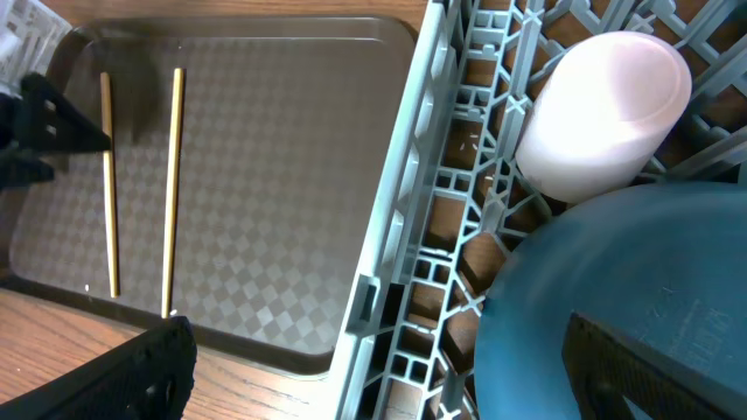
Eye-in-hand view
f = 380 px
How far forward of the tool tip is the chopstick at column 175, row 134, along the tool axis?
(A) 25.2 inches
(B) 11.2 inches
(C) 7.5 inches
(D) 16.8 inches
B
Gripper needs to go left or right to reach the chopstick at column 175, row 134?
(A) left
(B) right
A
